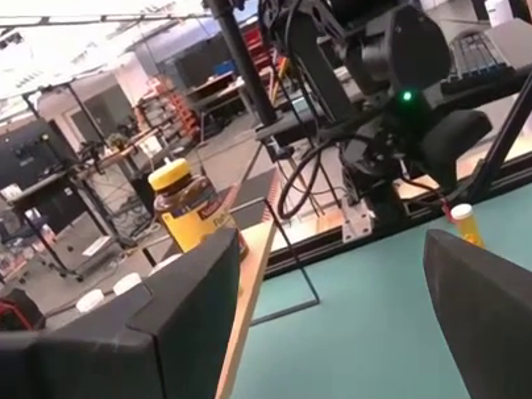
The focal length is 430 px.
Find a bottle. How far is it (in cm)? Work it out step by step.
Position in the image: (190, 207)
Edges: (160, 219), (214, 188)
Span in the image = √((214 - 160)² + (219 - 188)²) = 62 px
Real span ≈ 6.9 cm
Depth = focal length · real span / span in the image = 430 · 6.9 / 62 = 47.9 cm
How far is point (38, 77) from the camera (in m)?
4.24
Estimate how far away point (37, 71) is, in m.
4.23
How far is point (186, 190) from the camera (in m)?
0.47
